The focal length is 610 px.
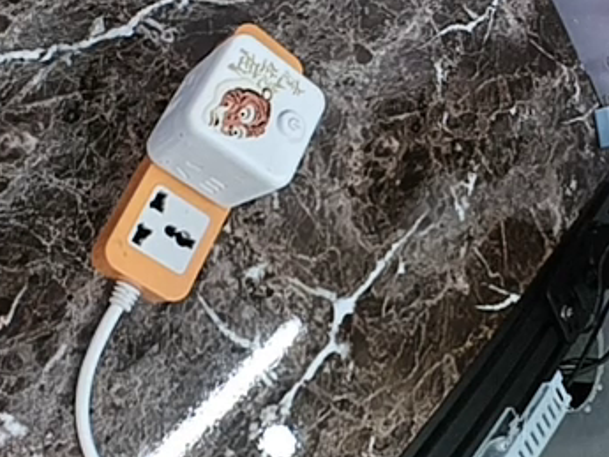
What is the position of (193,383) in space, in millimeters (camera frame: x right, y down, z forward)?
(-63, 85, 326)

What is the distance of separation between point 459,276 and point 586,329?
0.18 m

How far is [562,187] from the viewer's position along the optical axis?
0.54 metres

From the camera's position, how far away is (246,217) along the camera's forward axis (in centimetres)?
35.6

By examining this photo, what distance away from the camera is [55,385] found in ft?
0.93

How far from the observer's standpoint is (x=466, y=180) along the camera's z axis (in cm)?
46.7

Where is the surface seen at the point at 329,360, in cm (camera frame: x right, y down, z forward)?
(1.5, 8.3, 37.7)

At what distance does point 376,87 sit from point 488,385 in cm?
24.7

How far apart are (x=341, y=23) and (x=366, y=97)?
5.6cm

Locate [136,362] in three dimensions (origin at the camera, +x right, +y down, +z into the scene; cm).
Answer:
(-9.0, 7.0, 31.0)

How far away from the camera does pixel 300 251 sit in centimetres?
37.5

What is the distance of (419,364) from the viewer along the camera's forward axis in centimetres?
41.8

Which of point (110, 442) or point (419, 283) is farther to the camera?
point (419, 283)

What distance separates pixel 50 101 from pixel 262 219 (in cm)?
14.1

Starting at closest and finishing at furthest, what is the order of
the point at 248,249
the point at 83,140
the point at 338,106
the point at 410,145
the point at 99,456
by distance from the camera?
the point at 99,456 < the point at 83,140 < the point at 248,249 < the point at 338,106 < the point at 410,145

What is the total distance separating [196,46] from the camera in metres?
0.35

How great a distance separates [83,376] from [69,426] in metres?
0.03

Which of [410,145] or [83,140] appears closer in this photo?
[83,140]

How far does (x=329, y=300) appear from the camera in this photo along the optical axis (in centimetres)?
38.2

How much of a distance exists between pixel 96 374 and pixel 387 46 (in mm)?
302

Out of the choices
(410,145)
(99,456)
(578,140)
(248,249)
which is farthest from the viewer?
(578,140)

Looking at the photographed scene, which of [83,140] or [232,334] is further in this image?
[232,334]

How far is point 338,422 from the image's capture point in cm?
37.5
